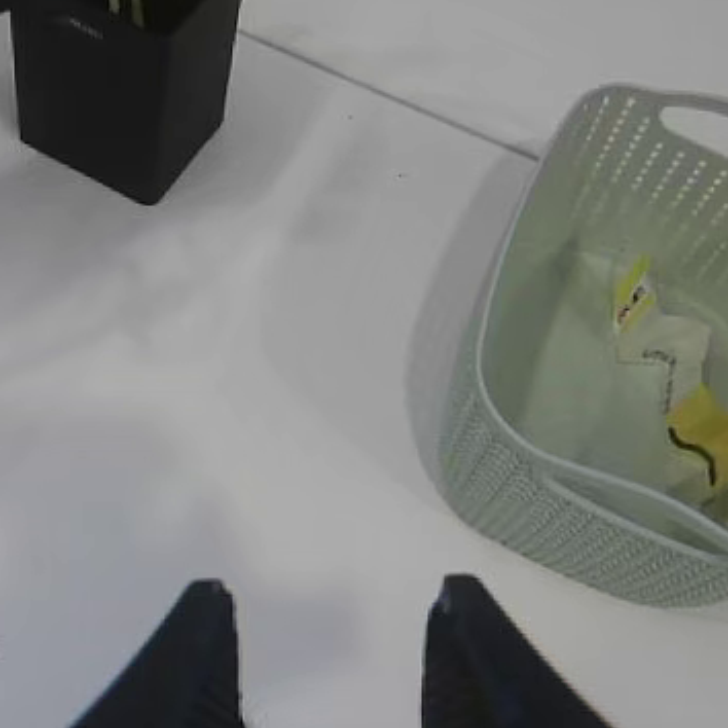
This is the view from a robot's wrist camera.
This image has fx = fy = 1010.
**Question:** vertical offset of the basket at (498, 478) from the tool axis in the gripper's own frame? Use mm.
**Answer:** 108 down

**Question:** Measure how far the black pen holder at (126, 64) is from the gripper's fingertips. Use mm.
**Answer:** 341

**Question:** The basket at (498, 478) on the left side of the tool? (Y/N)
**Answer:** N

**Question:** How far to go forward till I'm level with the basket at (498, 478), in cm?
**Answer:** 22.4

